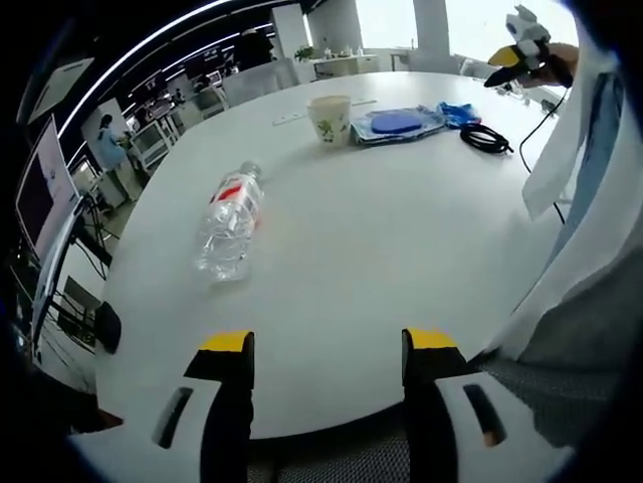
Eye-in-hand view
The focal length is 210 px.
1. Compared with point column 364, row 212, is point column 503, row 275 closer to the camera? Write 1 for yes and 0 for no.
1
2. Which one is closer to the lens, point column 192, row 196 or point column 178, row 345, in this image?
point column 178, row 345
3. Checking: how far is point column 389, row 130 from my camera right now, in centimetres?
33.4 centimetres
